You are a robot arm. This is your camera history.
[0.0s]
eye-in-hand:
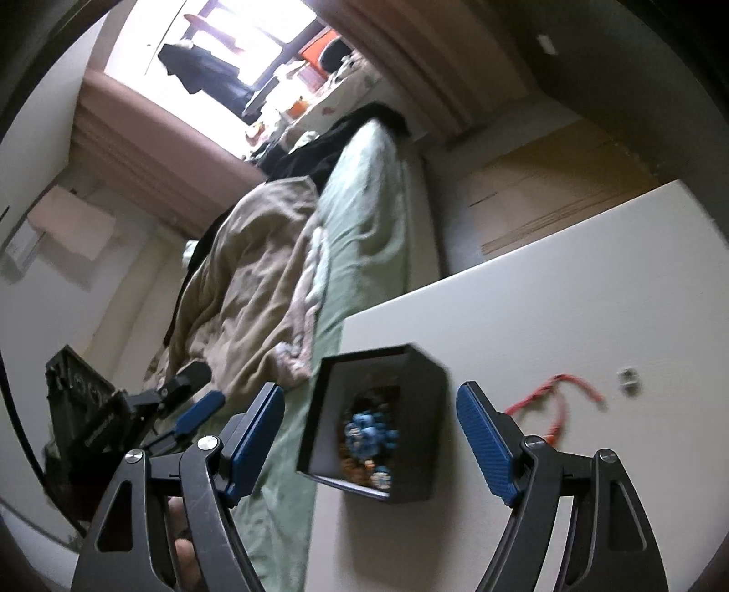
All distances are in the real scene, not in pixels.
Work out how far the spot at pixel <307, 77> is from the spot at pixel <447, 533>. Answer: 2505 millimeters
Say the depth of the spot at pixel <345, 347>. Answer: 347 millimeters
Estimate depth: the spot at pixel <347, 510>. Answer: 221 millimeters
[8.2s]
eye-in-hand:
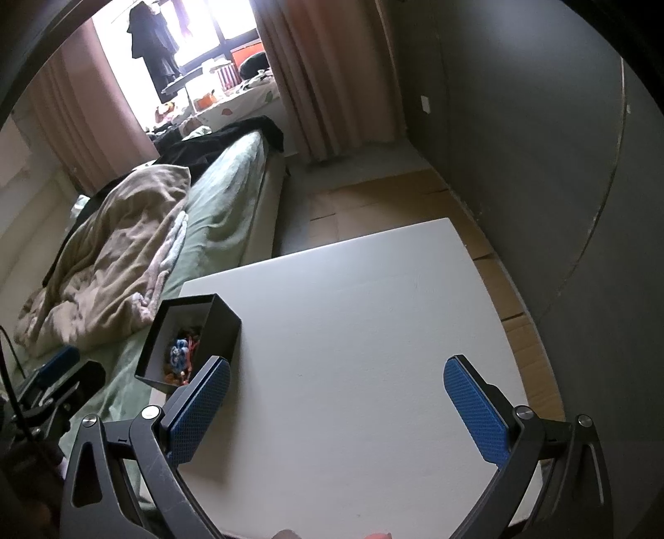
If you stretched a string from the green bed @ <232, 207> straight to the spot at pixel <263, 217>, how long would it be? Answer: 231 millimeters
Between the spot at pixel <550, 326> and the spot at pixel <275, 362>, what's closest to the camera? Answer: The spot at pixel <275, 362>
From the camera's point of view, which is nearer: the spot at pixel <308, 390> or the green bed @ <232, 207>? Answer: The spot at pixel <308, 390>
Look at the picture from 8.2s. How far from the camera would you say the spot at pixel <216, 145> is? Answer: 919 millimeters
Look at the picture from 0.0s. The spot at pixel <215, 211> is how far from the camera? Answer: 1790 millimeters
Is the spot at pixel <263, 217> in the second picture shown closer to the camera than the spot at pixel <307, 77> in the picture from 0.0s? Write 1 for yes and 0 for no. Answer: 1
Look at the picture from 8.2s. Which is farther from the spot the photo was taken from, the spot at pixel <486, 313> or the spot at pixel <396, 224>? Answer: The spot at pixel <396, 224>
